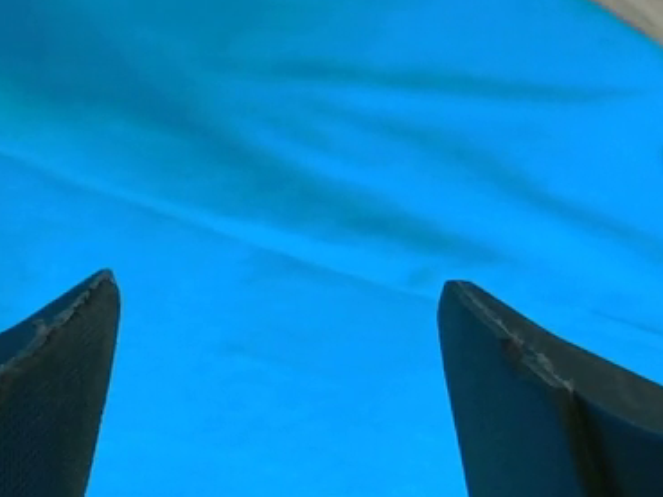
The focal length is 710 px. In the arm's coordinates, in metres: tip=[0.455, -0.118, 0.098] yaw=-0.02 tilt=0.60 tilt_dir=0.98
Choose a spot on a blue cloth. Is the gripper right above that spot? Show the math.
Blue cloth: pixel (194, 51)
Spot straight below the gripper: (199, 173)
Error right in the image: about 0.000 m
Error up in the image: about 0.038 m
Image right, in the arm's axes = (cos(yaw), sin(yaw)) = (cos(-0.02), sin(-0.02)) = (1.000, -0.020)
Image up, in the arm's axes = (-sin(yaw), cos(yaw)) = (0.020, 1.000)
Move = error right * image right + error up * image up = 0.000 * (1.000, -0.020) + 0.038 * (0.020, 1.000) = (0.001, 0.038) m
Goal = tip + move = (0.455, -0.118) + (0.001, 0.038) = (0.456, -0.080) m
Distance to move = sqrt(0.001^2 + 0.038^2) = 0.038 m
Lined up (within 0.02 m)? 0.038 >= 0.02, so no
